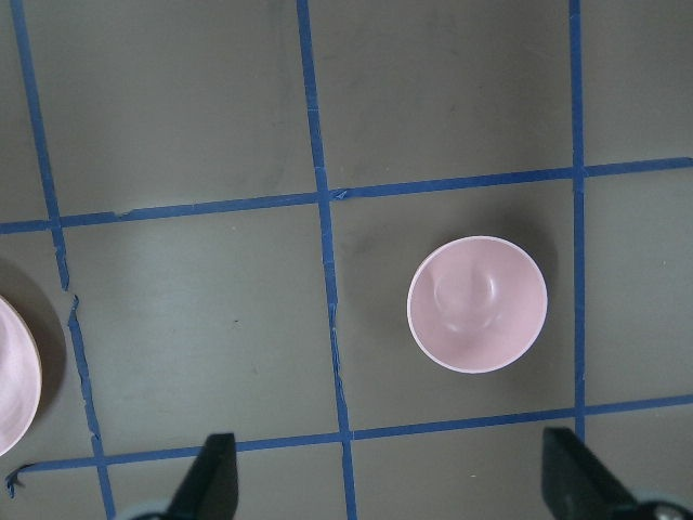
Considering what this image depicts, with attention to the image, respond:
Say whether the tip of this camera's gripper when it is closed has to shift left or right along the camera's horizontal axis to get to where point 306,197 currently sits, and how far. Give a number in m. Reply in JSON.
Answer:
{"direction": "left", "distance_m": 0.049}

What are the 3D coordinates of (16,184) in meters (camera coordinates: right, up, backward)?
(-0.295, 0.069, -0.447)

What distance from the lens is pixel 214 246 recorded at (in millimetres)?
462

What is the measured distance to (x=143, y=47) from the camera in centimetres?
43.0

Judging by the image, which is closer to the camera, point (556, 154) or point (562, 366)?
point (556, 154)

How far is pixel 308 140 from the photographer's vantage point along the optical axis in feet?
1.47

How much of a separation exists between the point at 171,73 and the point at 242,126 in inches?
2.91

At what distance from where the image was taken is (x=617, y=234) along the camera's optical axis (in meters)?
0.47

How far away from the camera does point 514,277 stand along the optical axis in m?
0.45

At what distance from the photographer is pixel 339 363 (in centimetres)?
48.8

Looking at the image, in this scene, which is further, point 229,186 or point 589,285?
point 589,285

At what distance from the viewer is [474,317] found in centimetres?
47.6

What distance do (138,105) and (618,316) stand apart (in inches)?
19.21

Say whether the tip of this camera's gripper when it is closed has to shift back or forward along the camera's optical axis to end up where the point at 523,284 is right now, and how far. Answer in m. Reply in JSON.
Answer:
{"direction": "forward", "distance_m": 0.284}

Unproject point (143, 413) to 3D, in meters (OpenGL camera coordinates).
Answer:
(-0.199, -0.148, -0.489)

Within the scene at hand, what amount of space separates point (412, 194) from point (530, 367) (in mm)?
209

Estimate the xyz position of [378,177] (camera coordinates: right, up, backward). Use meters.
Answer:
(0.028, 0.077, -0.457)

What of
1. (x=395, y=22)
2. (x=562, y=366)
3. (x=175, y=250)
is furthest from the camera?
(x=562, y=366)

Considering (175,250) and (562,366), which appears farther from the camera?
(562,366)

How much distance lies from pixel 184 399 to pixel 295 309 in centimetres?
14.1

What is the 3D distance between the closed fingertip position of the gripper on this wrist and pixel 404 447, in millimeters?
371

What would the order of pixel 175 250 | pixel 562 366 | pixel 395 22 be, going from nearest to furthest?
pixel 395 22 < pixel 175 250 < pixel 562 366

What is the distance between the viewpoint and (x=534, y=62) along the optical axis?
44.2 cm

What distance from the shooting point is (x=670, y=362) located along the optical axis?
1.636 feet

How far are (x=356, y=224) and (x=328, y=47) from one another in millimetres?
156

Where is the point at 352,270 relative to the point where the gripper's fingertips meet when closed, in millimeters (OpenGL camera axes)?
(-8, 50, -311)

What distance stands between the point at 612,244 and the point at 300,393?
1.085 ft
